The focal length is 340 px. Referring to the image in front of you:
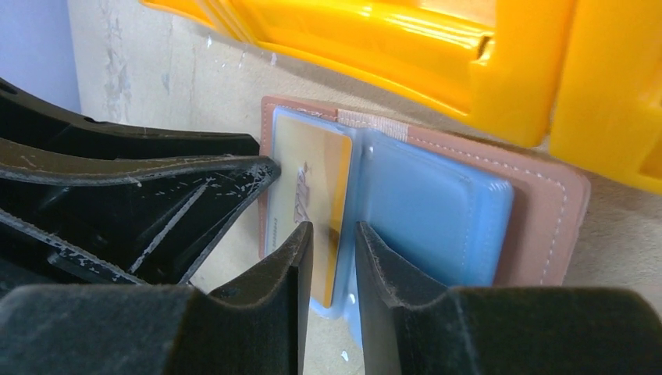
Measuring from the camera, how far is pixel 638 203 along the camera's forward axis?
87 mm

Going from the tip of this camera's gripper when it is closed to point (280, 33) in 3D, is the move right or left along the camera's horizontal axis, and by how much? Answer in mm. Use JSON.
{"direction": "left", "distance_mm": 18}

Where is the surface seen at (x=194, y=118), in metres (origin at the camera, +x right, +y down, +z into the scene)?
(-0.108, -0.057, 0.255)

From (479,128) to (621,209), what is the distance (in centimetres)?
4.8

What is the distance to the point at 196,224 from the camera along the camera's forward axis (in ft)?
0.518

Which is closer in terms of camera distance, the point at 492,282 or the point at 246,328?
the point at 246,328

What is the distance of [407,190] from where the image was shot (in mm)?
124

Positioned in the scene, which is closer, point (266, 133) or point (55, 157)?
point (55, 157)

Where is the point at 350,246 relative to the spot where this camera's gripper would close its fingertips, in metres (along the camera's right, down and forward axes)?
(0.007, 0.009, 0.004)

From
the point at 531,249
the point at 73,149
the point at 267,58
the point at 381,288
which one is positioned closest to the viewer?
the point at 381,288

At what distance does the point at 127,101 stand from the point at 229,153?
0.833 ft

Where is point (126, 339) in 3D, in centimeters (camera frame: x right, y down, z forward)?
(-1.9, 1.3, 3.1)

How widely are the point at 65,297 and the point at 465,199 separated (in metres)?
0.100

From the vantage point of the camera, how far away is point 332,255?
0.515 ft

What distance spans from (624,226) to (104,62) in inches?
19.17

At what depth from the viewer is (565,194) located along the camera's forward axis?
0.303ft

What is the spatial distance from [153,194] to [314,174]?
0.070m

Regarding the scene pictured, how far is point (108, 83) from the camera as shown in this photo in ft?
1.289

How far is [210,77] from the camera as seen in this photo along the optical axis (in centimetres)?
22.7

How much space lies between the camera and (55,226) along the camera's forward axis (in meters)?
0.123

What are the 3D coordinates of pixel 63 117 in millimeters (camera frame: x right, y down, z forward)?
(-124, -34, 151)

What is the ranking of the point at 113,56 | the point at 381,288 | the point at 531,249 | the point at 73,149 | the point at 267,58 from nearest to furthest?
the point at 381,288 < the point at 531,249 < the point at 73,149 < the point at 267,58 < the point at 113,56

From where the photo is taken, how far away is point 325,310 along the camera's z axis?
16.8cm

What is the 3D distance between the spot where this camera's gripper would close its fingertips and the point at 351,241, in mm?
11

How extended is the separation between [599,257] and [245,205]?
14.1cm

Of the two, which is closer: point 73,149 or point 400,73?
point 400,73

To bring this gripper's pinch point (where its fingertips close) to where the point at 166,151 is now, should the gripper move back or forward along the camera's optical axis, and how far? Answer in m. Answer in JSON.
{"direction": "forward", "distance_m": 0.021}
